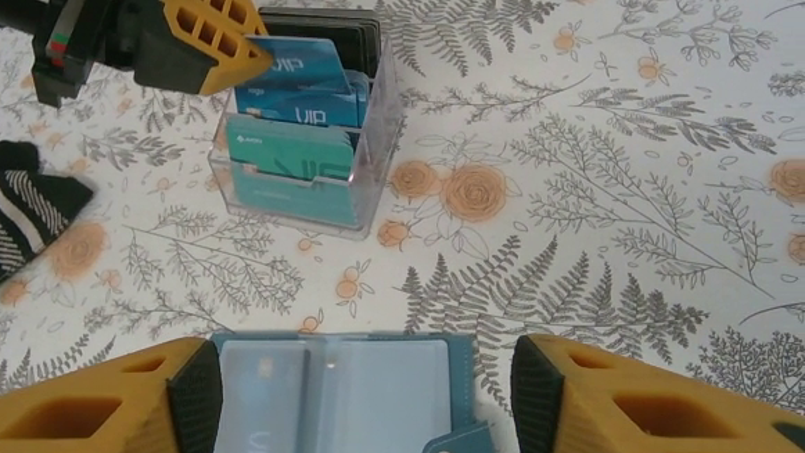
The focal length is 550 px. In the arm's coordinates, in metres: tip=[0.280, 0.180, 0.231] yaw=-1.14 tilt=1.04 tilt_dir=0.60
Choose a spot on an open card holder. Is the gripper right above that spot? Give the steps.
Open card holder: at (334, 432)
Where the gripper would land: (480, 449)
Gap right in the image ≈ -0.077 m
Gap up in the image ≈ 0.011 m
Image right, in the arm's axes = (cos(yaw), sin(yaw)) = (cos(-1.14), sin(-1.14)) = (0.418, -0.909)
Image up, in the arm's axes = (-sin(yaw), cos(yaw)) = (0.909, 0.418)
Move = gap right × image right + gap up × image up = -0.077 × (0.418, -0.909) + 0.011 × (0.909, 0.418) = (-0.022, 0.075) m
Goal = tip + move = (0.280, 0.180) + (-0.022, 0.075) = (0.258, 0.255) m
Distance to move = √((-0.022)² + 0.075²) = 0.078 m
Lined up (within 0.02 m)? 0.078 ≥ 0.02, so no
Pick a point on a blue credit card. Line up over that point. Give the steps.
Blue credit card: at (306, 67)
Where the gripper would land: (480, 449)
Gap right in the image ≈ -0.067 m
Gap up in the image ≈ 0.188 m
Image right, in the arm's axes = (cos(yaw), sin(yaw)) = (cos(-1.14), sin(-1.14)) = (0.418, -0.909)
Image up, in the arm's axes = (-sin(yaw), cos(yaw)) = (0.909, 0.418)
Move = gap right × image right + gap up × image up = -0.067 × (0.418, -0.909) + 0.188 × (0.909, 0.418) = (0.143, 0.139) m
Goal = tip + move = (0.280, 0.180) + (0.143, 0.139) = (0.423, 0.319) m
Distance to move = √(0.143² + 0.139²) = 0.199 m
Lined up to begin with (within 0.02 m)? 0.199 ≥ 0.02, so no
